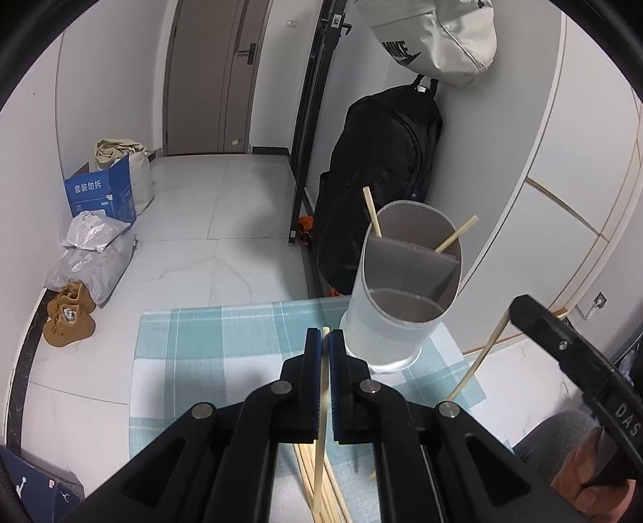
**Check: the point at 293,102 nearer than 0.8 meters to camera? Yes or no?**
no

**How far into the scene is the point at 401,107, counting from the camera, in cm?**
About 38.2 centimeters.

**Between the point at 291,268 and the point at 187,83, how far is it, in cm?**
About 198.4 centimeters apart.

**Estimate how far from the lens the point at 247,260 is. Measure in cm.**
Depth: 102.7 centimeters.

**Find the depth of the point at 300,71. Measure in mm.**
It's roughly 1781 millimeters from the lens.

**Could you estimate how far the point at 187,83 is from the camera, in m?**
Roughly 1.586 meters.

